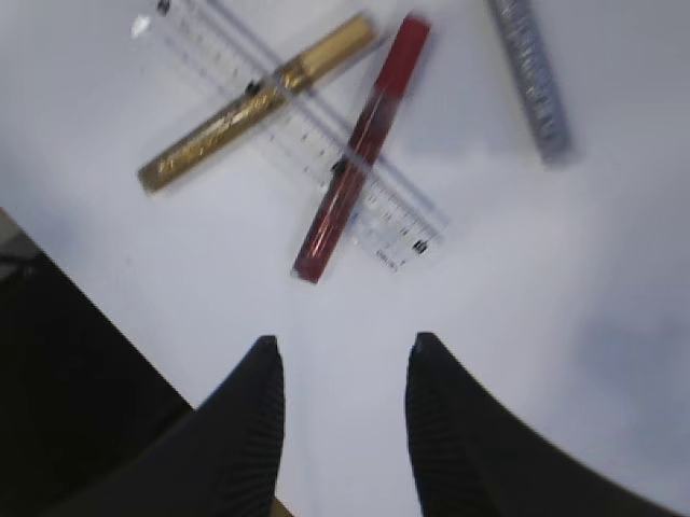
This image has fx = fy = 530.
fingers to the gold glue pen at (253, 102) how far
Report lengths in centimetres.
14.1
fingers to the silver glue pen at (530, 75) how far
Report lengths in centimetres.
15.1
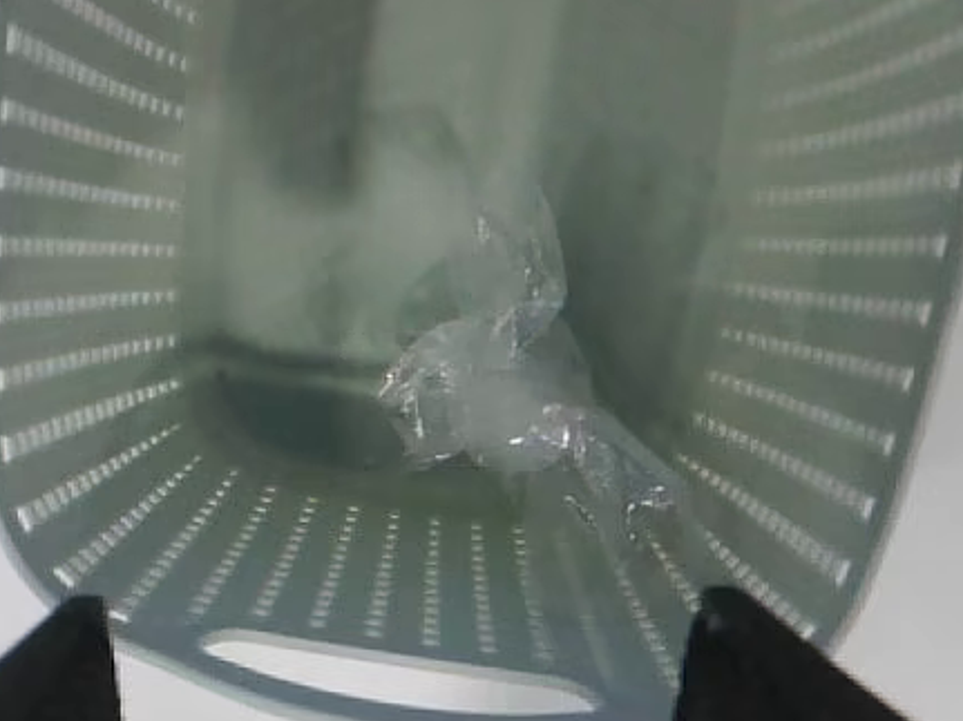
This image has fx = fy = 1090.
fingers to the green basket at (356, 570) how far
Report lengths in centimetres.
11.1
